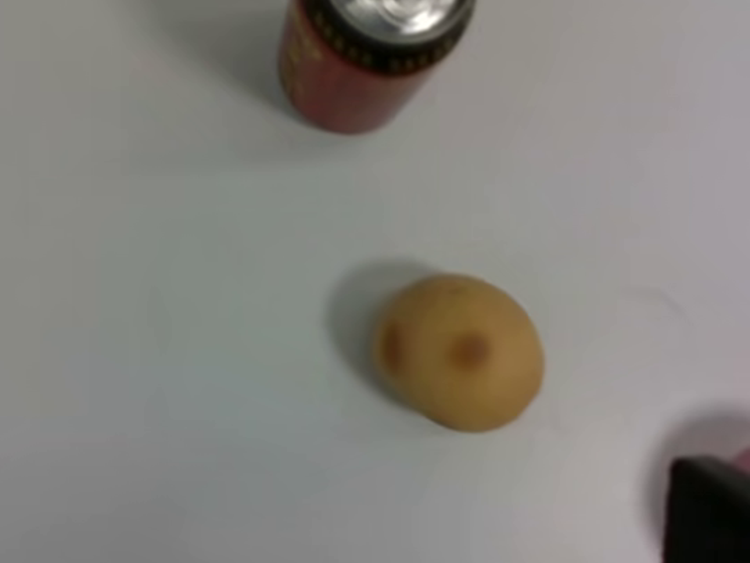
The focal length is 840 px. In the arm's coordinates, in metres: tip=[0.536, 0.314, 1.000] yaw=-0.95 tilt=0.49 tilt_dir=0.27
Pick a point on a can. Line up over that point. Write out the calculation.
Can: at (366, 35)
Where the gripper would land: (214, 408)
Gap right in the image ≈ 0.043 m
Gap up in the image ≈ 0.130 m
Image right, in the arm's axes = (cos(yaw), sin(yaw)) = (cos(-0.95), sin(-0.95)) = (0.582, -0.813)
Image up, in the arm's axes = (-sin(yaw), cos(yaw)) = (0.813, 0.582)
Move = gap right × image right + gap up × image up = 0.043 × (0.582, -0.813) + 0.130 × (0.813, 0.582) = (0.131, 0.041) m
Target = tip + move = (0.536, 0.314) + (0.131, 0.041) = (0.667, 0.355) m
Distance to move = √(0.131² + 0.041²) = 0.137 m
Lined up before moving (within 0.02 m)? 0.137 ≥ 0.02, so no
